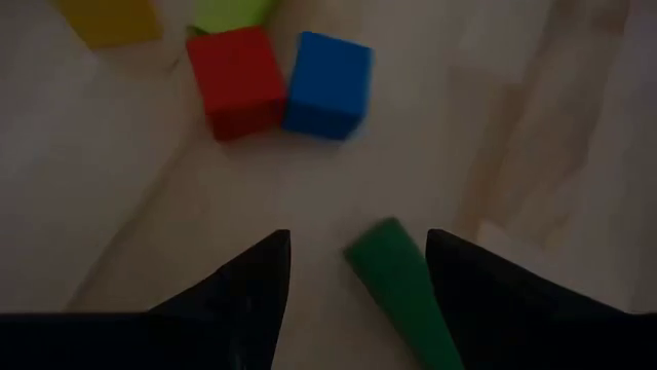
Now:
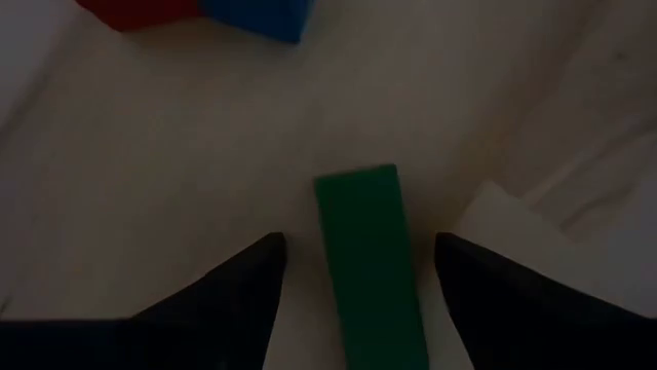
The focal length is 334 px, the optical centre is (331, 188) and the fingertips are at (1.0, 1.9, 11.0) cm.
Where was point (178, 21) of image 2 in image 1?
[260, 133]
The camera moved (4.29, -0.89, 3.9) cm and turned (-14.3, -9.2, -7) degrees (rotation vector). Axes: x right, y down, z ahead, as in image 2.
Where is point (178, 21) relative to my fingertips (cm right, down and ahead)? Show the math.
In image 1: (260, 133)
Lens distortion: small
With the camera's turn undone = (260, 133) rotated by (14.3, 9.2, 7) degrees = (324, 38)
Shift in x = 324 - 178 = 146 px
Pixels from centre = 324 - 331 = -7 px
Depth = (focal length * move right - pixels from centre * move ahead) / shift = (334 * 4.29 - (-7) * 3.9) / 146 = (1432.86 - (-27.3)) / 146 = 1460.16 / 146 = 10.0 cm
Right of the camera = (x - centre x) * depth / focal length = (178 - 331) * 10.0 / 334 = -4.6 cm
Down from the camera = (y - centre y) * depth / focal length = (21 - 188) * 10.0 / 334 = -5.0 cm
Offset = (right, down, depth) - fingertips = (-4.6, -5.0, 10.0) - (1.0, 1.9, 11.0) = (-5.6, -6.9, -1.0) cm
Between the fingers? no
